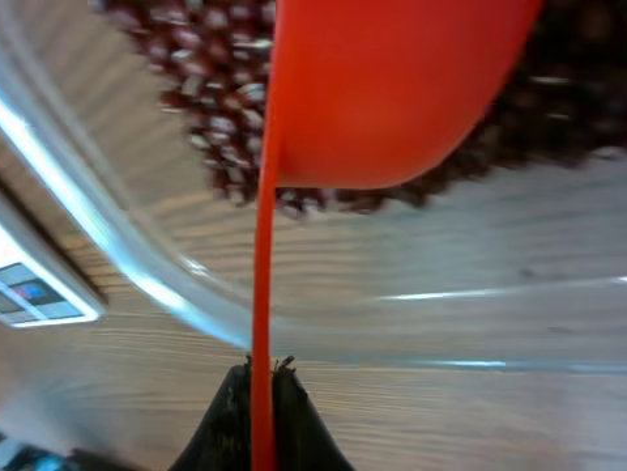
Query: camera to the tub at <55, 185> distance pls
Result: Close to 0.088 meters.
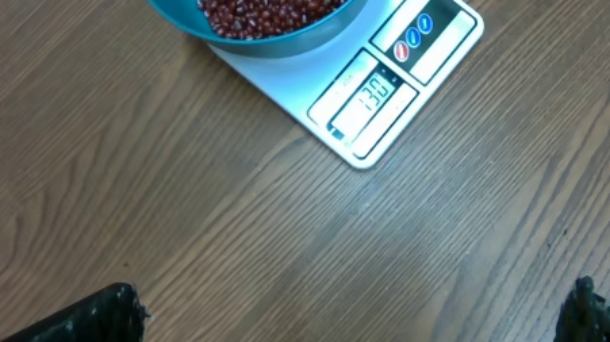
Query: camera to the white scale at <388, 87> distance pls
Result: Close to 0.320 meters.
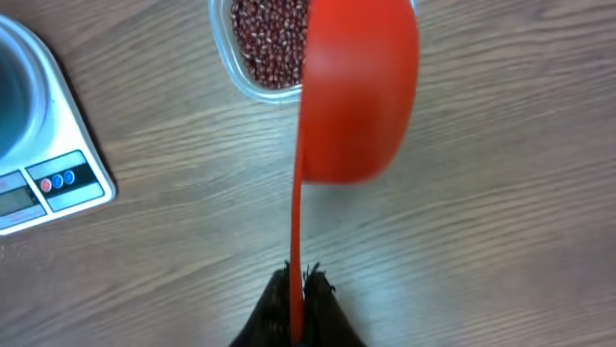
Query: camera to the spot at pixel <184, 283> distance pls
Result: Close to 0.374 meters.
